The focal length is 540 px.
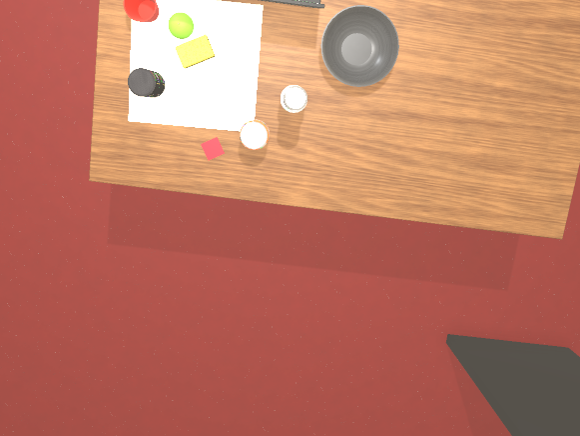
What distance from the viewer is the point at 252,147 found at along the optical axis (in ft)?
4.335

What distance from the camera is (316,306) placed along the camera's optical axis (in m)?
2.488

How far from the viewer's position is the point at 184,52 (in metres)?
1.379

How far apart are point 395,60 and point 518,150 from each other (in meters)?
0.431

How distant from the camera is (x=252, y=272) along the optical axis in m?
2.450

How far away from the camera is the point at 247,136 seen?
4.317 ft

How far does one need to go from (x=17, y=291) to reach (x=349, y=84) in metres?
1.872

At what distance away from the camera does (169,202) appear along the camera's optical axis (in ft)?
7.814

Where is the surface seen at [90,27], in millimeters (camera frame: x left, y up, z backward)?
(818, 779, -2234)

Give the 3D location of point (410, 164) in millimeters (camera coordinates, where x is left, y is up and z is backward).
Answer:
(-329, 145, -1471)

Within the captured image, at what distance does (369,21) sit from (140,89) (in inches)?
23.50

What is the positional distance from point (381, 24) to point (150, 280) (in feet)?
5.193

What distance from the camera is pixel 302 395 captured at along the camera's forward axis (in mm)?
2574

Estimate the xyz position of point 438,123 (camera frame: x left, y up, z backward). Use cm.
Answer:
(-39.9, 25.3, -145.1)

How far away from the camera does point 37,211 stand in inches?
93.68

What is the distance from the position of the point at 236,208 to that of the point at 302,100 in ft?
4.122

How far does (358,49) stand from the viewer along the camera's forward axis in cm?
140.6
